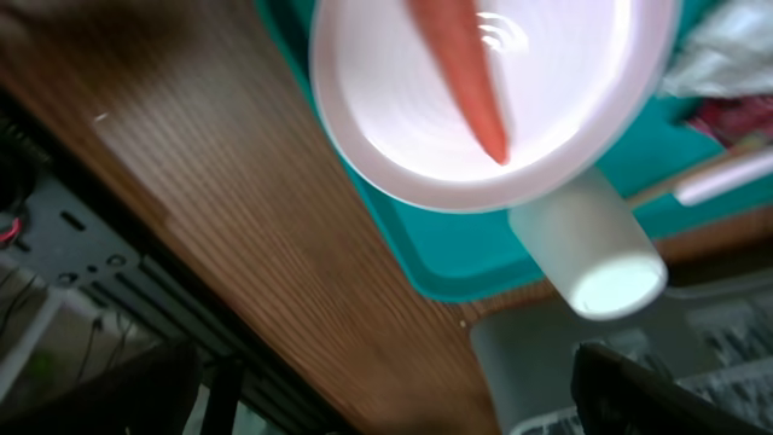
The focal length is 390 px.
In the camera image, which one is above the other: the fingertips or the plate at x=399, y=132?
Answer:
the plate at x=399, y=132
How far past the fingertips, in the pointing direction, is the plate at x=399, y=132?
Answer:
6.4 inches
